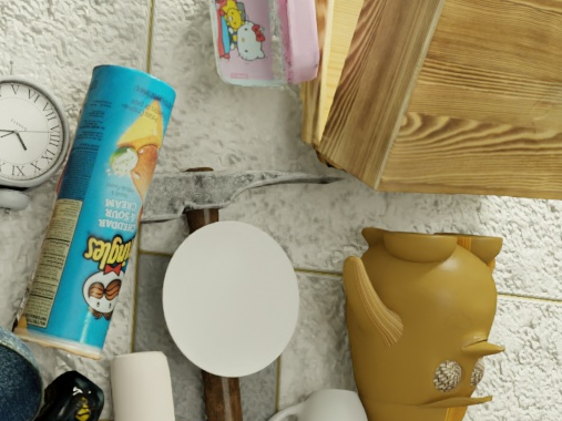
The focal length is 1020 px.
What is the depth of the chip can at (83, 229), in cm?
81.9
